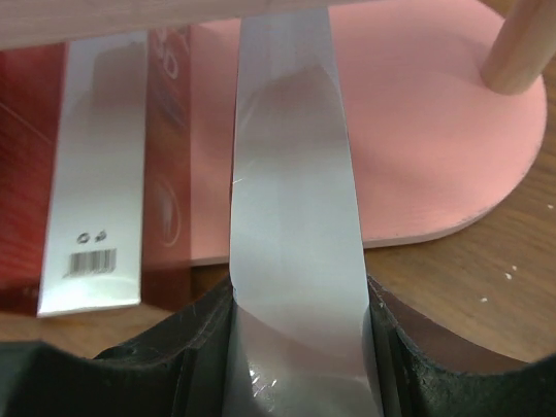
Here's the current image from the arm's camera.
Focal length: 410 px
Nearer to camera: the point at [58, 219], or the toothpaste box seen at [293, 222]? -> The toothpaste box seen at [293, 222]
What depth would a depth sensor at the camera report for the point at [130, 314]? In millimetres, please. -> 171mm
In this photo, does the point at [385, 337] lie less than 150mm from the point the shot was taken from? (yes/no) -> Yes
